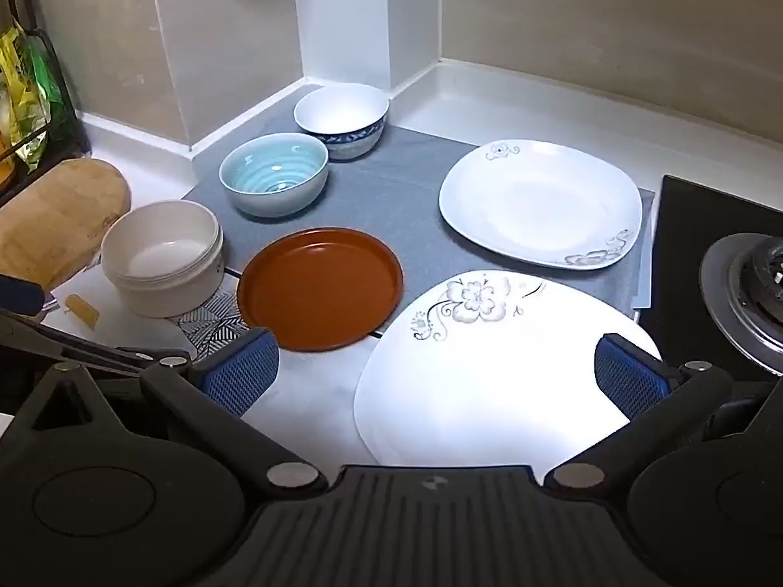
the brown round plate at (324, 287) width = 147 millimetres
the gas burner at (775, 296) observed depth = 357 millimetres
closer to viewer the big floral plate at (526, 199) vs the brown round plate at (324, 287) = the brown round plate
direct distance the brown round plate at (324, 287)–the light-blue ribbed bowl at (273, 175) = 178 millimetres
